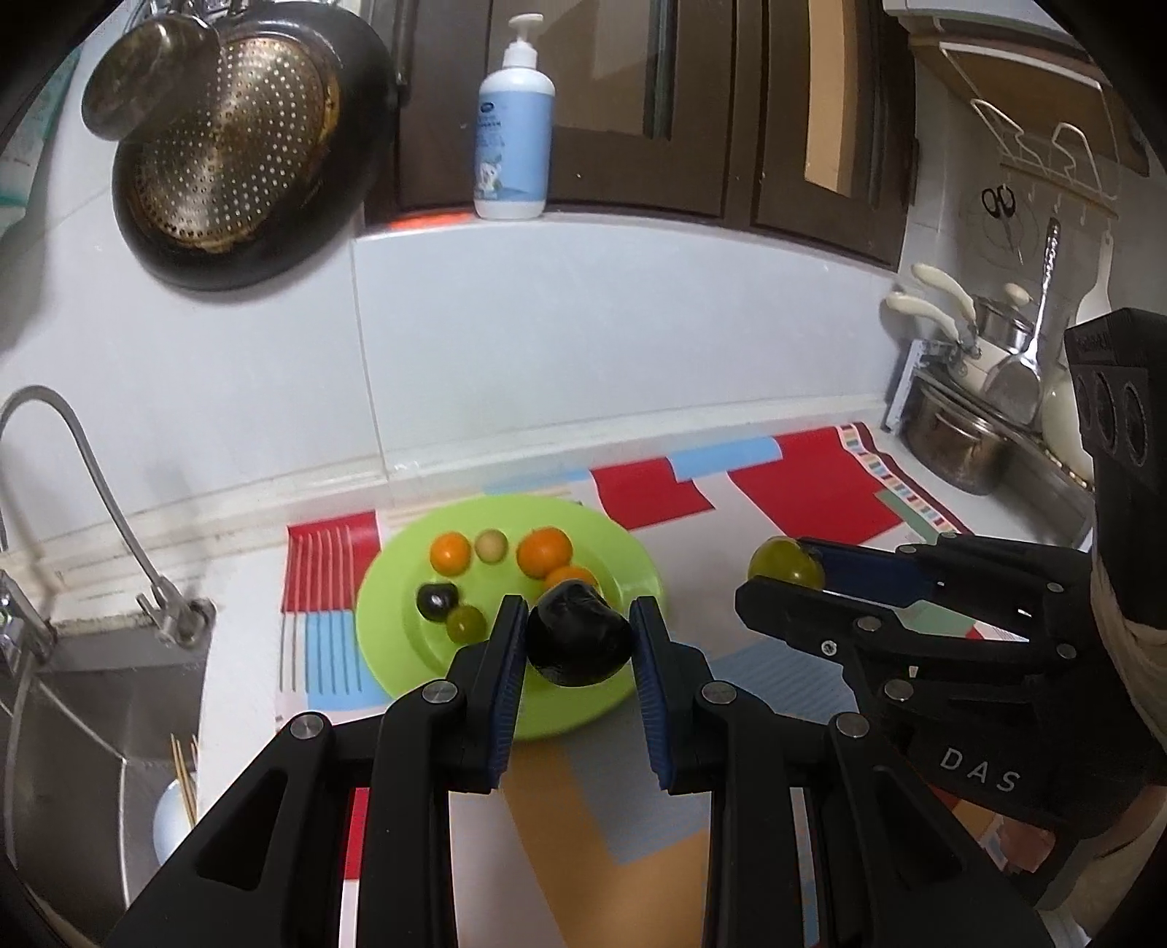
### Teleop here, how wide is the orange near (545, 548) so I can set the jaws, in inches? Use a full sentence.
The width of the orange near (545, 548) is 1.6 in.

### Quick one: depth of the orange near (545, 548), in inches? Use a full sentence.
The orange near (545, 548) is at a depth of 12.4 in.

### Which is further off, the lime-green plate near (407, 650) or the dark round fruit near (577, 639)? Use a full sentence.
Comparing the dark round fruit near (577, 639) and the lime-green plate near (407, 650), the more distant object is the lime-green plate.

